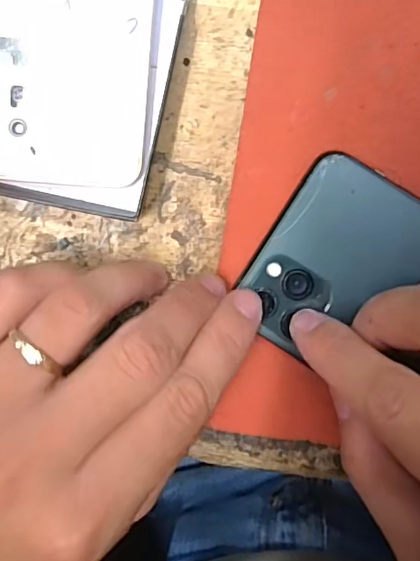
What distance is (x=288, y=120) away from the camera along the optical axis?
19.8 cm

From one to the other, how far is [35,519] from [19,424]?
0.96 inches

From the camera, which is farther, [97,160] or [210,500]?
[210,500]

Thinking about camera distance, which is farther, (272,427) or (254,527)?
(254,527)

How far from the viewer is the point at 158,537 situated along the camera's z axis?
39.4 cm

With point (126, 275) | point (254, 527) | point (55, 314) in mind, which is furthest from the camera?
point (254, 527)

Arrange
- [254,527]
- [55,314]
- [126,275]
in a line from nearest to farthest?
[55,314] < [126,275] < [254,527]

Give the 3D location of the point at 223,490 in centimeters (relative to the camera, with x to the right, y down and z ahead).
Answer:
(0.9, 14.9, 41.6)

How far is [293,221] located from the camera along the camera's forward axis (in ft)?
0.65

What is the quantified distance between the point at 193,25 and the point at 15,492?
0.550ft

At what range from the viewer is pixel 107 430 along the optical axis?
159 mm

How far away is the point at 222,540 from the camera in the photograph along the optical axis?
0.39 metres

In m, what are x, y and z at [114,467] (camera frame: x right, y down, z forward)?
(-0.027, 0.051, 0.161)

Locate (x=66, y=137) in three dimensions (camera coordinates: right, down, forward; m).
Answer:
(-0.056, -0.056, 0.199)

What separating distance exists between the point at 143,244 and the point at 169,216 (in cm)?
1.5

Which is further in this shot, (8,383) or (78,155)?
(78,155)

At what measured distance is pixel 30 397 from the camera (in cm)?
16.3

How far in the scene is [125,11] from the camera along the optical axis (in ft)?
0.61

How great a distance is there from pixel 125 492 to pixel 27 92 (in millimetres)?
143

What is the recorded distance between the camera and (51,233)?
21.1cm

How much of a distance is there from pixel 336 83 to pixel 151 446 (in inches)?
5.65

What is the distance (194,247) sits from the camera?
8.37 inches

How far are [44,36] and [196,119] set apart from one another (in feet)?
0.22
